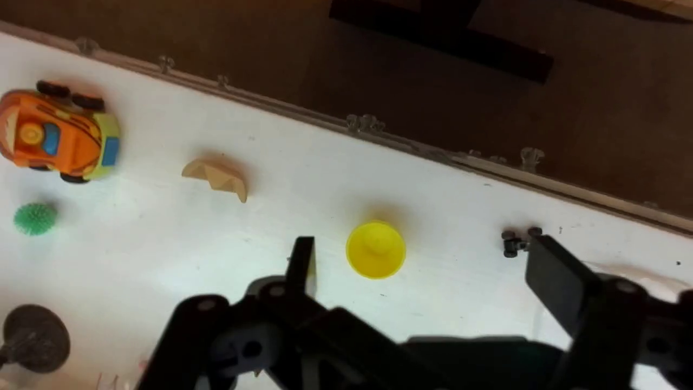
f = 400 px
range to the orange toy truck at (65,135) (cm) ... 39.0
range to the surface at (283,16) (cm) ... 109.3
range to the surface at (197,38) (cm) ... 114.8
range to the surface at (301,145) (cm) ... 41.2
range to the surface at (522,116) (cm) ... 103.7
